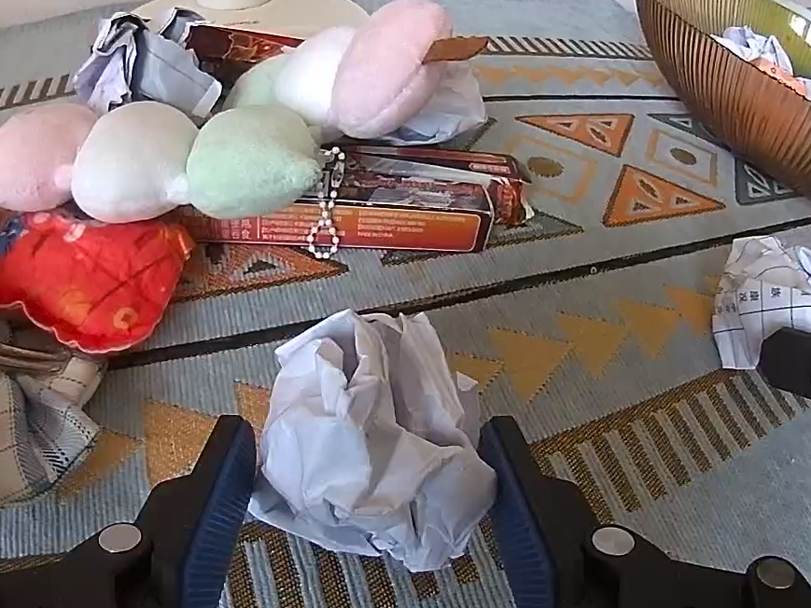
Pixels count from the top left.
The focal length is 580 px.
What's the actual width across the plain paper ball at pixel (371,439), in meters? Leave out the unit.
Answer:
0.038
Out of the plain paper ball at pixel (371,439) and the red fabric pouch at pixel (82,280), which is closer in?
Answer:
plain paper ball
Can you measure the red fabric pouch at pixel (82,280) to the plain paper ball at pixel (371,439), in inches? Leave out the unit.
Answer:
4.1
